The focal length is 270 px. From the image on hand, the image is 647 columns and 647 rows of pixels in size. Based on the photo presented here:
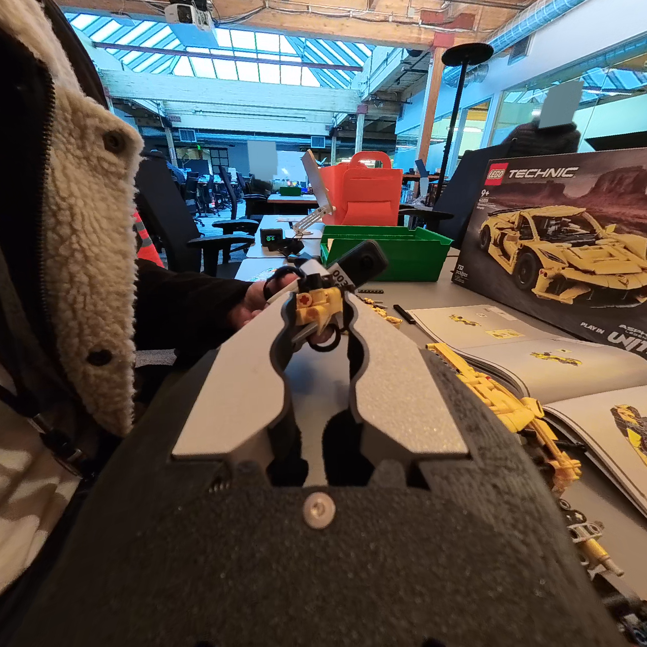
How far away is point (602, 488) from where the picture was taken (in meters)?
0.216

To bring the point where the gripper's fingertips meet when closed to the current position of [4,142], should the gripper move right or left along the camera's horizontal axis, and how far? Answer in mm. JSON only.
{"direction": "left", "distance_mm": 178}

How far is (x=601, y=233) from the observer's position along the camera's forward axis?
1.313 feet

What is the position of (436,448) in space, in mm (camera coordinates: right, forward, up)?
(27, 64, -29)

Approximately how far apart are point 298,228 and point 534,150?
1.005 meters

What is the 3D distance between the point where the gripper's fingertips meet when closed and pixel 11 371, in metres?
0.197

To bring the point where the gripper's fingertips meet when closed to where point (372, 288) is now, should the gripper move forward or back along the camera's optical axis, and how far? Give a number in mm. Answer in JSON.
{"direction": "forward", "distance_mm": 470}

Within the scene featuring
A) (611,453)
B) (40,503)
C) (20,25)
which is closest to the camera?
(20,25)

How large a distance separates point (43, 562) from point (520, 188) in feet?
2.474

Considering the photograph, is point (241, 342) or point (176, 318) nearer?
point (241, 342)

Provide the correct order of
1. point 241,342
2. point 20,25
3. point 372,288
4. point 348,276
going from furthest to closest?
1. point 372,288
2. point 348,276
3. point 20,25
4. point 241,342

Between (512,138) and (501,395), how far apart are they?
145.5 cm

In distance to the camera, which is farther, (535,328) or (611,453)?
(535,328)

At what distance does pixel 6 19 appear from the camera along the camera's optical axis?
0.136 meters

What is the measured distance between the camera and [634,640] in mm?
126

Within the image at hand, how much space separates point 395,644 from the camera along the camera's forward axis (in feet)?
0.119

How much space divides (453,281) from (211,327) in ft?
1.877

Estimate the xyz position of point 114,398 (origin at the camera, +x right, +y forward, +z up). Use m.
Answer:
(-0.159, 0.206, -0.057)

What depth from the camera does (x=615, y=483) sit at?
20.8cm

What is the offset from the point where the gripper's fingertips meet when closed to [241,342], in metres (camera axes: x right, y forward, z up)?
(-0.029, -0.054, -0.022)

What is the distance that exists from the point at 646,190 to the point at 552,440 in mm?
404

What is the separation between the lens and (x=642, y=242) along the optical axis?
36.1cm

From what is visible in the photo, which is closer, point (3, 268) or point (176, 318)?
point (3, 268)

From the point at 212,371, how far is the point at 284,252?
0.781 meters

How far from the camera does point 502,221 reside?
1.775 ft

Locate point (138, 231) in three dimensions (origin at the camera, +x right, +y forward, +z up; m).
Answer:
(-0.820, 1.202, 0.407)

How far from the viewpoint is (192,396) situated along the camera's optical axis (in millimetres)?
77
